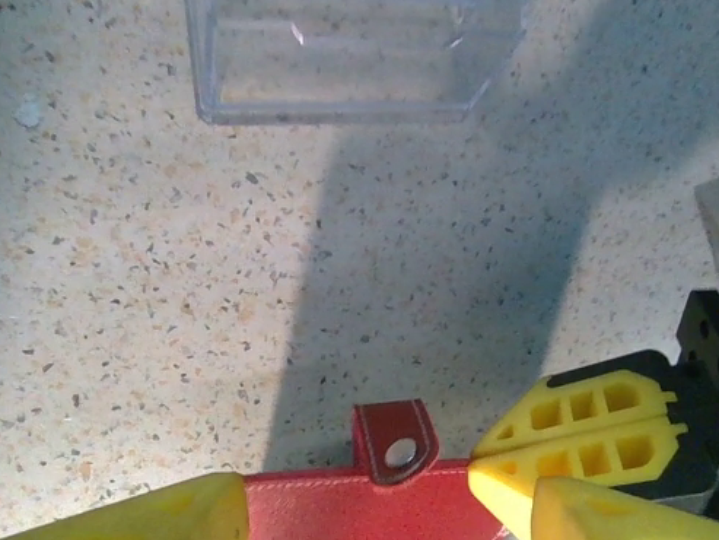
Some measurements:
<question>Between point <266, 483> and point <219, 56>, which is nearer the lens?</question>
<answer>point <266, 483></answer>
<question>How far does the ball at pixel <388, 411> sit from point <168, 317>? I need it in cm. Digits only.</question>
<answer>no ball in view</answer>
